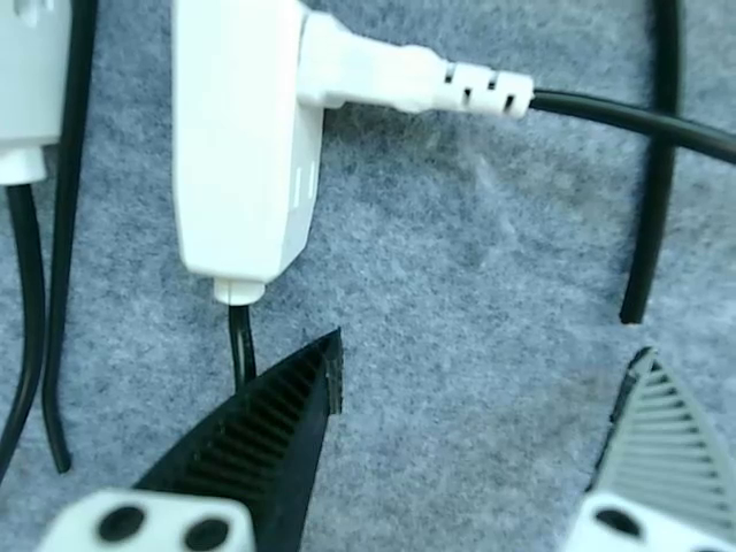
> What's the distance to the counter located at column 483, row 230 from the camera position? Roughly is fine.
The counter located at column 483, row 230 sits about 4 in away.
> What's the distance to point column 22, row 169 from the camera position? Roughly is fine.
Point column 22, row 169 sits about 4 in away.
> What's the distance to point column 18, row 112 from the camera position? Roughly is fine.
Point column 18, row 112 sits about 4 in away.
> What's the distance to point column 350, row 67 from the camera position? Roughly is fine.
Point column 350, row 67 sits about 3 in away.
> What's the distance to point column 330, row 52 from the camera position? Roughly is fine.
Point column 330, row 52 sits about 3 in away.
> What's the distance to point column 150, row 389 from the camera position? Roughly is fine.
Point column 150, row 389 sits about 5 in away.
